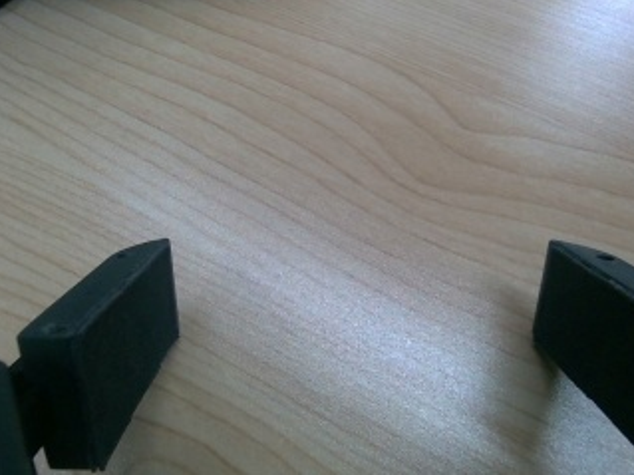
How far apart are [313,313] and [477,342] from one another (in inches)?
1.53

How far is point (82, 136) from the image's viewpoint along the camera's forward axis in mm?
128

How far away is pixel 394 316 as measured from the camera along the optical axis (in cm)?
10.3

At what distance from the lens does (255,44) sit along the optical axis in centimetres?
14.7

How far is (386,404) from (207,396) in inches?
1.54

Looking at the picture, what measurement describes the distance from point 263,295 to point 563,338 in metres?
0.07

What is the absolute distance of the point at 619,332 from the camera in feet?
0.23

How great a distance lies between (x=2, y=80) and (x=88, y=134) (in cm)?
4.1

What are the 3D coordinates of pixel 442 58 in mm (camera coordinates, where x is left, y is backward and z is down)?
(-42, -144, -60)

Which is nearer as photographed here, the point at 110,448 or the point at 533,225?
the point at 110,448

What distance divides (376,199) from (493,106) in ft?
0.17

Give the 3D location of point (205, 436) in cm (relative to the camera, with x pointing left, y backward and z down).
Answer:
(2.4, -9.1, 4.2)

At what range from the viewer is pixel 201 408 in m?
0.09

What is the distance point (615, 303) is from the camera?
70 mm

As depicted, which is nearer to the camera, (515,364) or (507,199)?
(515,364)

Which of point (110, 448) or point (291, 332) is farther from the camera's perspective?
point (291, 332)

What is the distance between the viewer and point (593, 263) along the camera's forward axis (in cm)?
7.6

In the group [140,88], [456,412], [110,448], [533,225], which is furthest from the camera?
[140,88]

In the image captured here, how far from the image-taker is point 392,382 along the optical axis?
96 mm

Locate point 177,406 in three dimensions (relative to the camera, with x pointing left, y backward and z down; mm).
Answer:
(30, -93, 37)

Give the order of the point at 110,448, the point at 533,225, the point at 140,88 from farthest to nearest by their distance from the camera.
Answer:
1. the point at 140,88
2. the point at 533,225
3. the point at 110,448

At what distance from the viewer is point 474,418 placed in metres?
0.09

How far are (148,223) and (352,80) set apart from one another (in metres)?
0.08
